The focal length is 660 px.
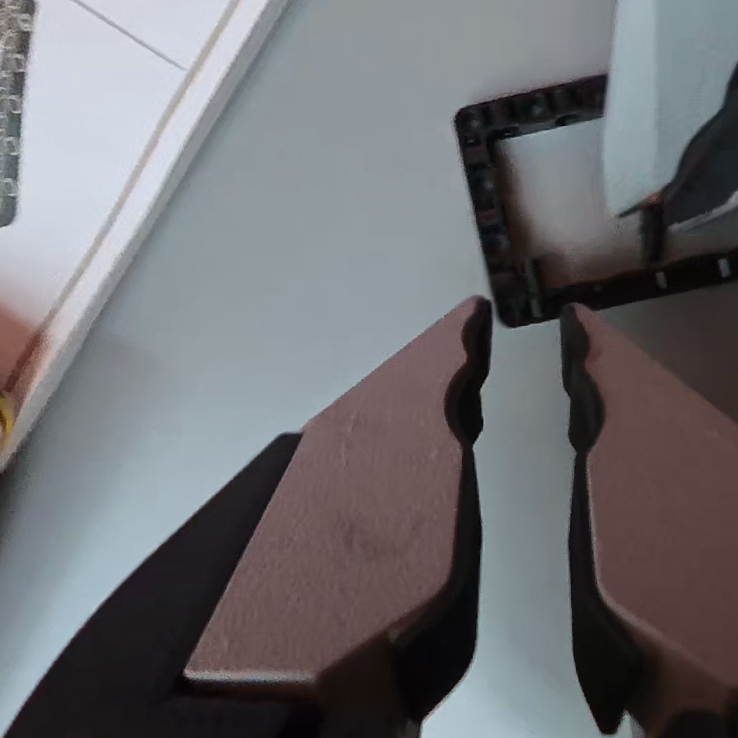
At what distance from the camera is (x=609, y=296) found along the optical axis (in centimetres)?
15.6

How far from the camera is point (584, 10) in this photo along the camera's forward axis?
158mm

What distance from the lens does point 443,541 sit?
0.08 m

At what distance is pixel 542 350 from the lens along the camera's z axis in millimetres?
166
